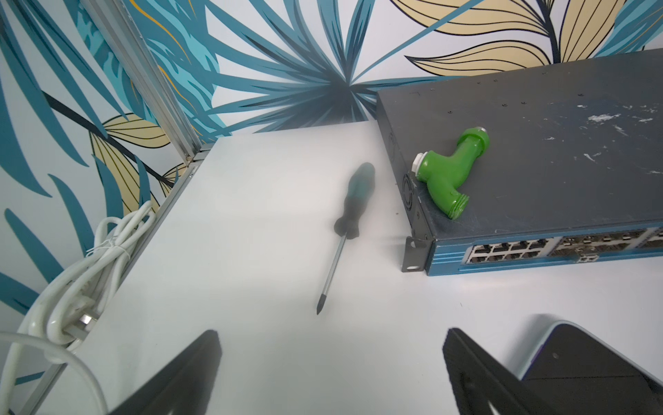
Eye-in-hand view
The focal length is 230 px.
Question: distance from camera to the green fitting?
Answer: 19.6 centimetres

Question: Which way should the end effector shift to line up with the screwdriver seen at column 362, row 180, left or right?
Answer: right

Question: would 40 centimetres of forward travel leave the gripper short of the screwdriver
Answer: no

Question: Would the gripper have to move left or right to meet the green fitting?
Answer: right

